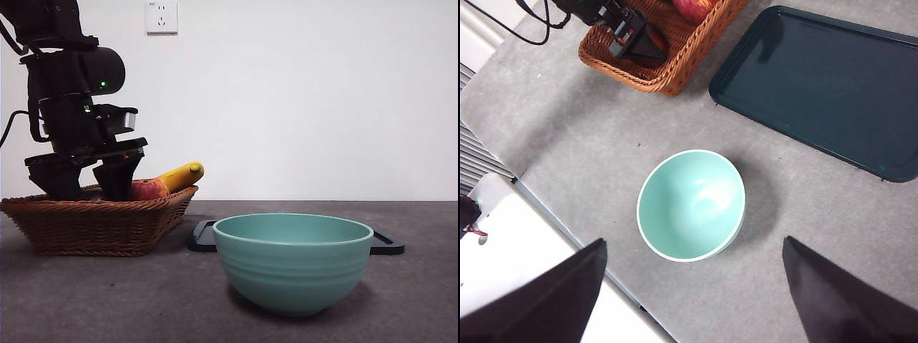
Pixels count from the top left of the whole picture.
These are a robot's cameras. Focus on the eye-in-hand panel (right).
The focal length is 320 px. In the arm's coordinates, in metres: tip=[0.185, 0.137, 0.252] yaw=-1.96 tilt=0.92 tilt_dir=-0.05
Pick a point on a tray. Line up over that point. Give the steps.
Tray: pixel (832, 79)
Where the gripper would land: (789, 304)
Error right in the image ≈ 0.081 m
Error up in the image ≈ 0.241 m
Image right, in the arm's axes = (cos(yaw), sin(yaw)) = (cos(-1.96), sin(-1.96)) = (-0.379, -0.925)
Image up, in the arm's axes = (-sin(yaw), cos(yaw)) = (0.925, -0.379)
Move = error right · image right + error up · image up = 0.081 · (-0.379, -0.925) + 0.241 · (0.925, -0.379) = (0.192, -0.166) m
Target = tip + move = (0.185, 0.137) + (0.192, -0.166) = (0.377, -0.029) m
Distance to move = √(0.192² + (-0.166)²) = 0.254 m
Lined up already (within 0.02 m)? 0.254 ≥ 0.02, so no
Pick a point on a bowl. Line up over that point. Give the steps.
Bowl: pixel (690, 204)
Where the gripper would land: (789, 304)
Error right in the image ≈ -0.100 m
Error up in the image ≈ 0.112 m
Image right, in the arm's axes = (cos(yaw), sin(yaw)) = (cos(-1.96), sin(-1.96)) = (-0.379, -0.925)
Image up, in the arm's axes = (-sin(yaw), cos(yaw)) = (0.925, -0.379)
Move = error right · image right + error up · image up = -0.100 · (-0.379, -0.925) + 0.112 · (0.925, -0.379) = (0.142, 0.050) m
Target = tip + move = (0.185, 0.137) + (0.142, 0.050) = (0.327, 0.187) m
Distance to move = √(0.142² + 0.050²) = 0.151 m
Lined up already (within 0.02 m)? 0.151 ≥ 0.02, so no
